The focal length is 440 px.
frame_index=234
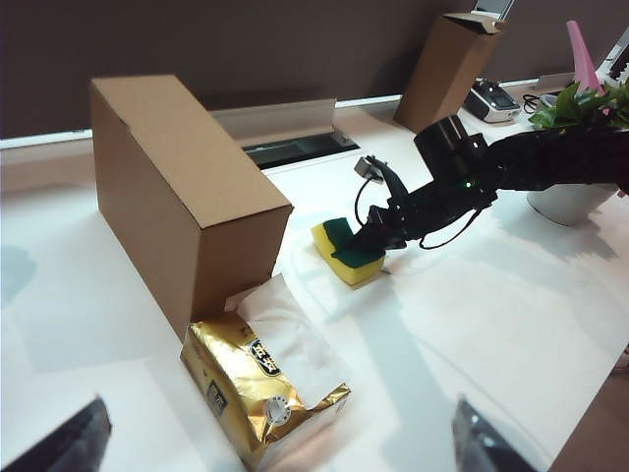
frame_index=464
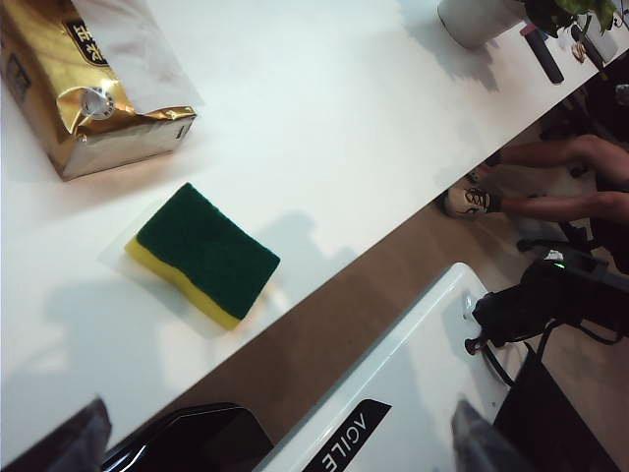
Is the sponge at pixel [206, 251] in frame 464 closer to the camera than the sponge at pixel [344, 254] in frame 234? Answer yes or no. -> yes
